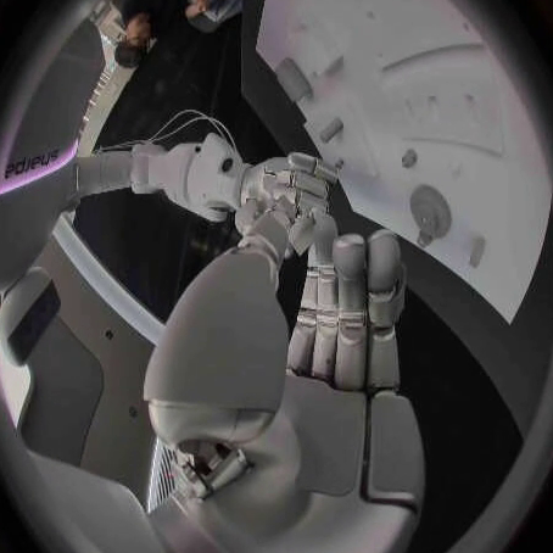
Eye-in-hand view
Depth reading at the point at x=407, y=205? Round it. Reply in plain English. -> I'd estimate 20 centimetres.
Depth check: which is nearer the camera, the point at x=381, y=154 or the point at x=372, y=225? Reply in plain English. -> The point at x=381, y=154 is in front.
How far is the point at x=358, y=219 away from the point at x=372, y=225? Round it. Reply in plain English. -> Looks like 7 centimetres.
From where this photo was taken, how far away is the point at x=301, y=135? Round it. Reply in plain English. -> Around 38 centimetres.
Hey, which is nearer the camera, the point at x=299, y=117 or the point at x=358, y=219? Reply in plain English. -> The point at x=299, y=117 is nearer.
What depth would a depth sensor at the camera report for the point at x=369, y=208? Round it. Reply in plain English. -> It's about 33 centimetres away.
